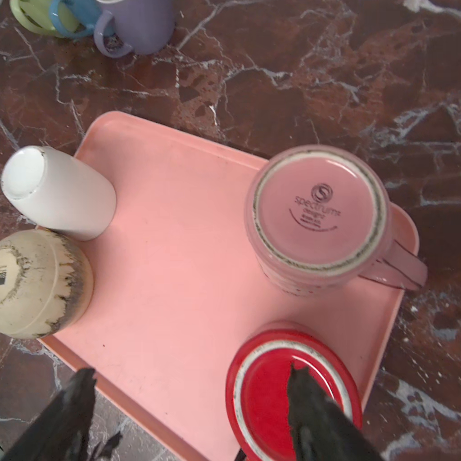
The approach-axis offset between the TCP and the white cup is 20.0cm.
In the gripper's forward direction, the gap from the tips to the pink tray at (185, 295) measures 18.1cm.
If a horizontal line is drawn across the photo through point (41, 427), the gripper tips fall above it.
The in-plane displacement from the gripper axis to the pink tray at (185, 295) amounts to 0.6cm to the left and 12.7cm down.
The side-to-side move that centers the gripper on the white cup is 13.0cm to the left.
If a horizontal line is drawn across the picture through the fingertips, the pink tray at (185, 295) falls above it.
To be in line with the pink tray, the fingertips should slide 0.6cm to the left.
